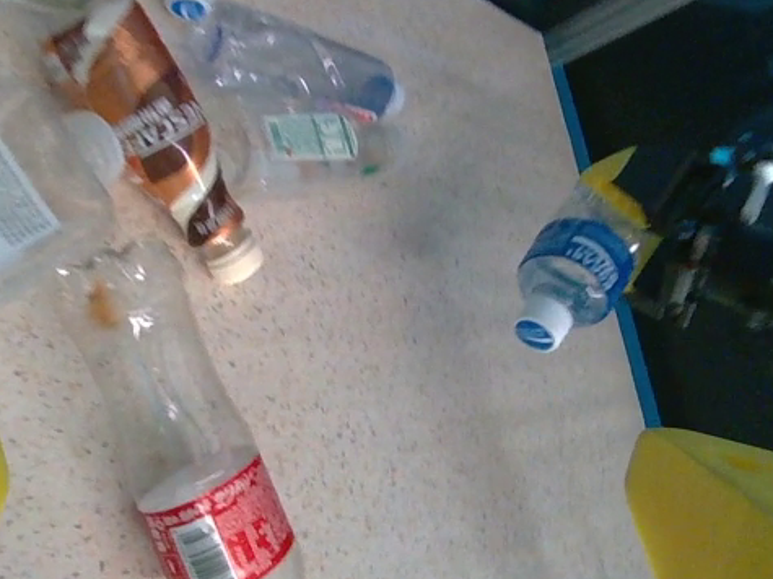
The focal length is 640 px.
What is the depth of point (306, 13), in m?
0.524
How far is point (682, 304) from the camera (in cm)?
43.2
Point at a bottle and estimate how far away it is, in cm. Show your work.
Position in the image: (202, 493)
Opposite edges: (122, 465), (240, 414)
Size in the image = √((240 - 122)² + (465 - 414)²) = 129 px
Physical size ≈ 5.8 cm
Depth = focal length · physical size / size in the image = 640 · 5.8 / 129 = 28.8 cm
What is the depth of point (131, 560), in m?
0.301
